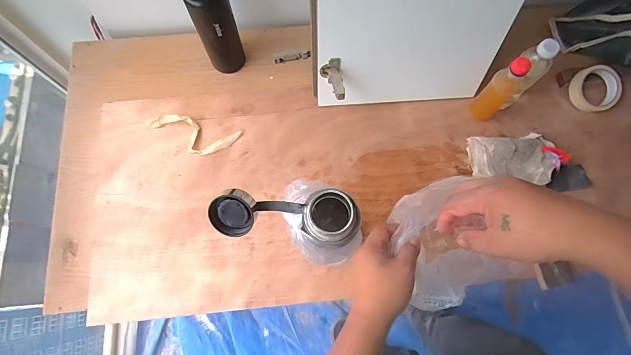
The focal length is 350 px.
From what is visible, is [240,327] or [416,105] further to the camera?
[240,327]

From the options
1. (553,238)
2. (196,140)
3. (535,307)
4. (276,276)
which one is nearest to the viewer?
(553,238)

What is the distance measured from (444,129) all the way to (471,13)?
227mm

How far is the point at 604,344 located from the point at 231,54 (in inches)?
55.61

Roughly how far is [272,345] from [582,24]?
1.239m

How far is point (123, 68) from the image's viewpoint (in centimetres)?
81.0

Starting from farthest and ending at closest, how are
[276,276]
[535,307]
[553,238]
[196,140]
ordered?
[535,307], [196,140], [276,276], [553,238]

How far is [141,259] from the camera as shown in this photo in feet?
2.210

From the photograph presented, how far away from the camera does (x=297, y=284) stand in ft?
2.181

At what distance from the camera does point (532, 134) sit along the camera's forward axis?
0.737 meters

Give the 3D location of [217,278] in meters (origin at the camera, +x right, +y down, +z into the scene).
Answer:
(-0.186, 0.192, 0.667)

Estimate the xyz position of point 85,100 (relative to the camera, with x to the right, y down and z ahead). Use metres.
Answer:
(-0.511, -0.171, 0.778)

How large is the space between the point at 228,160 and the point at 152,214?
183mm

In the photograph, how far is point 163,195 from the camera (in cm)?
70.7

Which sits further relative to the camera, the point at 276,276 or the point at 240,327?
the point at 240,327

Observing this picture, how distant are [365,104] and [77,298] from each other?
69.8 centimetres

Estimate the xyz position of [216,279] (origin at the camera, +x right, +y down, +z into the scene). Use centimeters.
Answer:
(-18.9, 19.3, 66.6)

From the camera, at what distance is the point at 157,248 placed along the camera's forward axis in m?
0.681

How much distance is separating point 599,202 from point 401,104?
0.437 meters

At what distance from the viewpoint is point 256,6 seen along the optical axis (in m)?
0.783

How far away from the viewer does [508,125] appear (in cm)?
75.6

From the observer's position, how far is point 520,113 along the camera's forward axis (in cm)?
76.5

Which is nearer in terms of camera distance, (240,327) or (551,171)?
(551,171)
